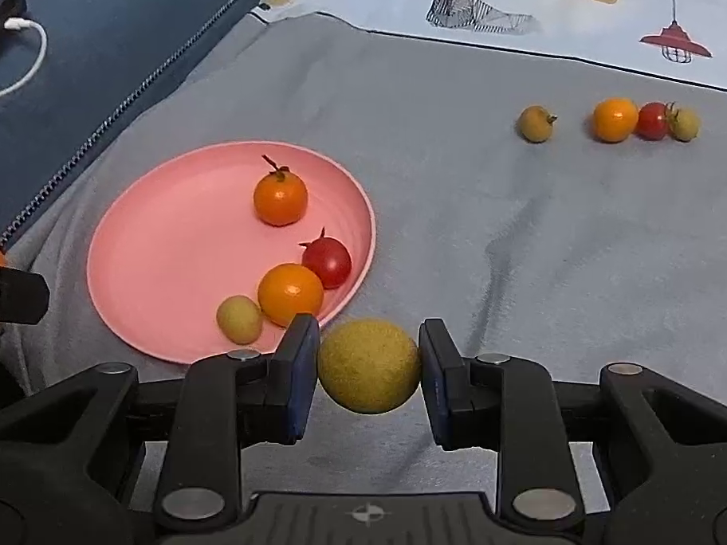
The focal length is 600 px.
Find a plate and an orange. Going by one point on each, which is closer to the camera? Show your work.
Plate: pixel (183, 241), depth ≈ 40.9 cm
Orange: pixel (289, 292), depth ≈ 34.3 cm
Compare the depths: 34.3 < 40.9
Closer: orange
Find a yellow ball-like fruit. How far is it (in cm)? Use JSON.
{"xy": [369, 360], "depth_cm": 12.8}
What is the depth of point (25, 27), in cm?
39.3
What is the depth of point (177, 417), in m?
0.08
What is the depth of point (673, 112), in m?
0.45
